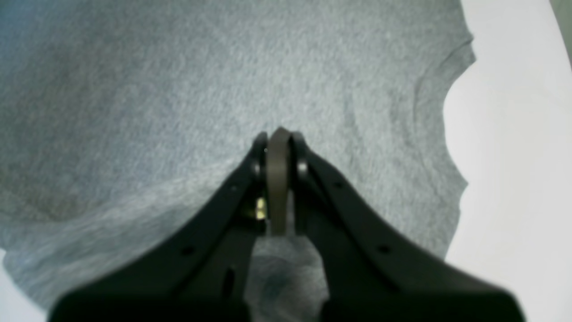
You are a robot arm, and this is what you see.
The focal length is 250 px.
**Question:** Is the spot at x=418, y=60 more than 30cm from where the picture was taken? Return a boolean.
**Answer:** false

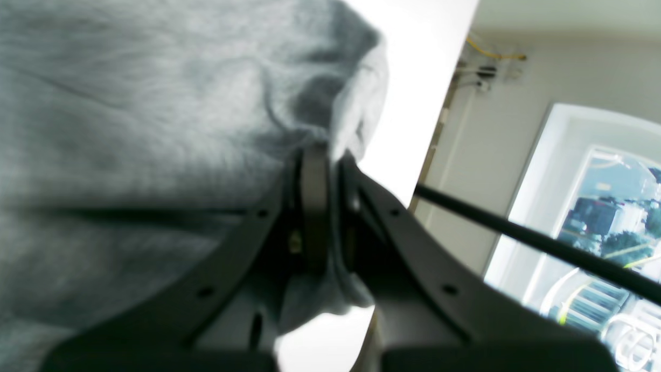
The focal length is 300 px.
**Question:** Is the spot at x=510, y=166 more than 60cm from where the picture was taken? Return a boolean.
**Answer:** true

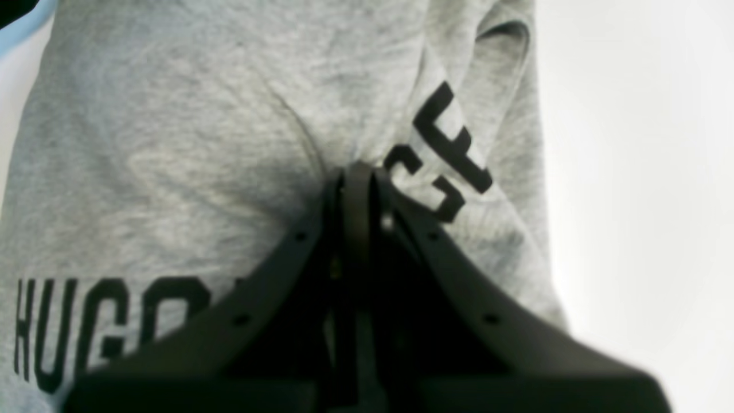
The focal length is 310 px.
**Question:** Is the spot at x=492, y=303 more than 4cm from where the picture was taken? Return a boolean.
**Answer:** true

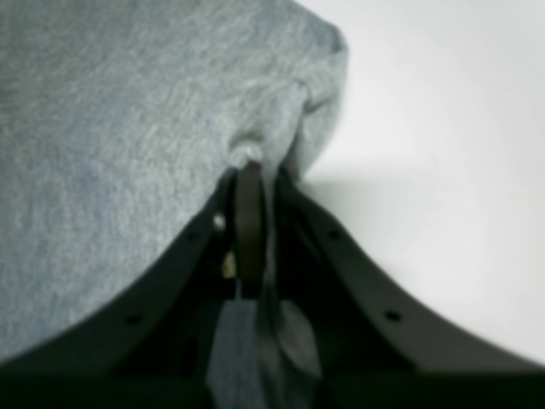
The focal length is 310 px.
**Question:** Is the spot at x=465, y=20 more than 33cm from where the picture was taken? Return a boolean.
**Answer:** false

